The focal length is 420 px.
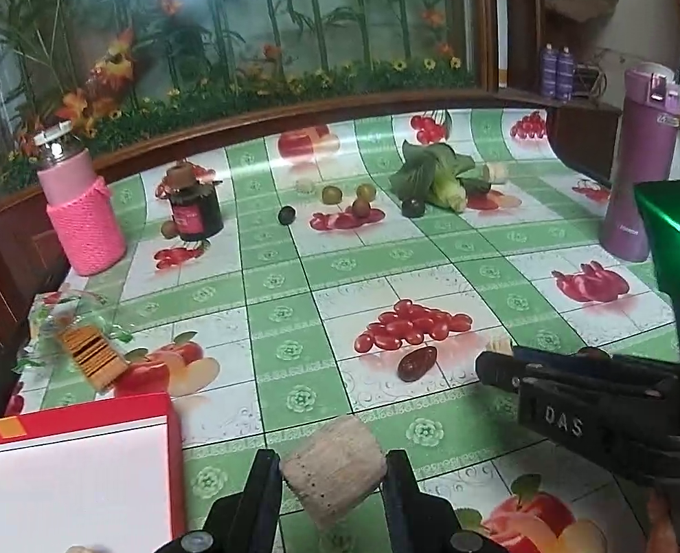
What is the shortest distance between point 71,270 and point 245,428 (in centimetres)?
38.4

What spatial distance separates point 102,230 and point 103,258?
1.39 inches

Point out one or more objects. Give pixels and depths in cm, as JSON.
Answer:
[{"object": "green-check tablecloth", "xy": [473, 271], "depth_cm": 38.1}, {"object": "pale beige chunk", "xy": [332, 479], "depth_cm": 9.6}]

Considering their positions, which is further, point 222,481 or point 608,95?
point 608,95

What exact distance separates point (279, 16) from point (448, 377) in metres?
1.289

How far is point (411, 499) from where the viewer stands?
8.4 centimetres

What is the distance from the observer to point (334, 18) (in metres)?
1.214

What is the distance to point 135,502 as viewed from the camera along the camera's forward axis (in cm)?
20.1

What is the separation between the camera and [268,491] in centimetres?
9.3

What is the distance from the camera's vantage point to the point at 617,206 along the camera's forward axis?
0.382m

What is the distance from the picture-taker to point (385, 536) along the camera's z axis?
7.24 inches

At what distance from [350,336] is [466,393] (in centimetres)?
9.8

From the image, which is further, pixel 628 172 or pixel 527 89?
pixel 527 89

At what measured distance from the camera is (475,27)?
1310mm

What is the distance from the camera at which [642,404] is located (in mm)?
113

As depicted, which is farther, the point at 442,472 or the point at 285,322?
the point at 285,322

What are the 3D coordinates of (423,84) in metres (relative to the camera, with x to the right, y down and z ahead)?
(0.288, -0.683, 1.365)

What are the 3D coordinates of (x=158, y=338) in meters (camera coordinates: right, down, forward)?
(-0.157, 0.049, 0.339)
